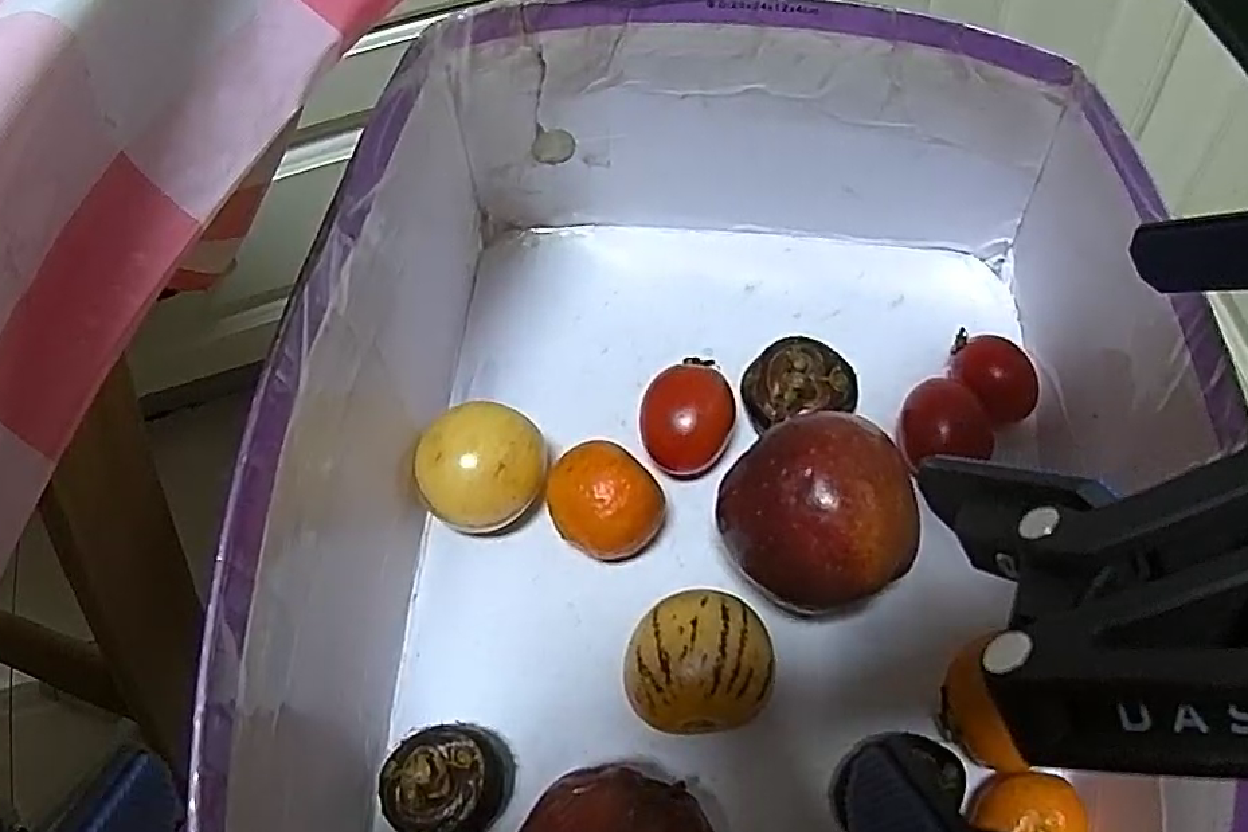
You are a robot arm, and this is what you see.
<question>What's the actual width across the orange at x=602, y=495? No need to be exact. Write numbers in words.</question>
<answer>Four centimetres</answer>
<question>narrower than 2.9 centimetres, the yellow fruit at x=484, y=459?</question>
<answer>No</answer>
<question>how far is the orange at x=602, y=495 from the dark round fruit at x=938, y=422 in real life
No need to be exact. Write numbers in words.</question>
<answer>Twelve centimetres</answer>
